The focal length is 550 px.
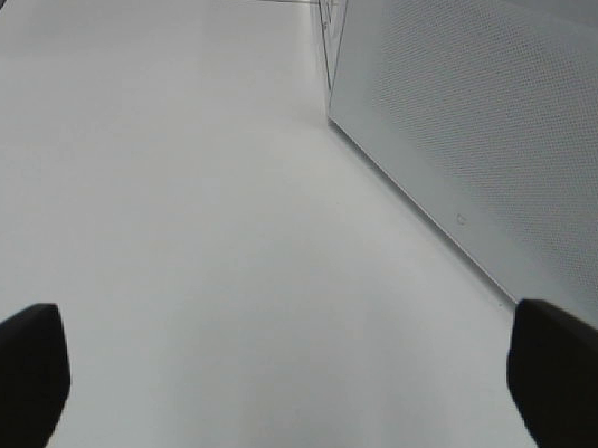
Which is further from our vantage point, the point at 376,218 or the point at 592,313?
the point at 376,218

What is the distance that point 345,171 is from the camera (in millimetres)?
492

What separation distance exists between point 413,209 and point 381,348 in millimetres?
137

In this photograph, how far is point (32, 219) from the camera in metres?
0.430

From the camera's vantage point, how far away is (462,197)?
0.416m

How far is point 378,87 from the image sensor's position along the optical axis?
1.482 feet

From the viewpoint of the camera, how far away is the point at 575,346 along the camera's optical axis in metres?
0.100

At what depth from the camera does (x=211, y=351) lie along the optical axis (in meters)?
0.369

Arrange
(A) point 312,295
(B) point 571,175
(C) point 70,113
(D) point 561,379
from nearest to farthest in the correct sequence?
(D) point 561,379
(B) point 571,175
(A) point 312,295
(C) point 70,113

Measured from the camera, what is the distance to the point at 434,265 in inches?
17.05

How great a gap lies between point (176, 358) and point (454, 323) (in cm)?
19.5

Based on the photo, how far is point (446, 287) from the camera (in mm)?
420

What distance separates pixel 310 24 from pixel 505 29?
359 millimetres

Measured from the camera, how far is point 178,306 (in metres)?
0.389

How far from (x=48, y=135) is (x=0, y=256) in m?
0.136

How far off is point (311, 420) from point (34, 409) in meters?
0.260

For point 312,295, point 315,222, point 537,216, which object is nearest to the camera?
point 537,216

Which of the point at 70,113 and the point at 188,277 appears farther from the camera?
the point at 70,113

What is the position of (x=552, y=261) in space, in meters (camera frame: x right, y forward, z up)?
(0.164, 0.363, -0.024)

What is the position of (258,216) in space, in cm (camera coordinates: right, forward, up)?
(-3.3, 45.1, 0.6)

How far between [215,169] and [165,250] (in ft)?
0.315

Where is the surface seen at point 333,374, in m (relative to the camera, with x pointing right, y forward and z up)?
(0.023, 0.367, -0.098)

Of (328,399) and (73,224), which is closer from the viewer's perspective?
(328,399)
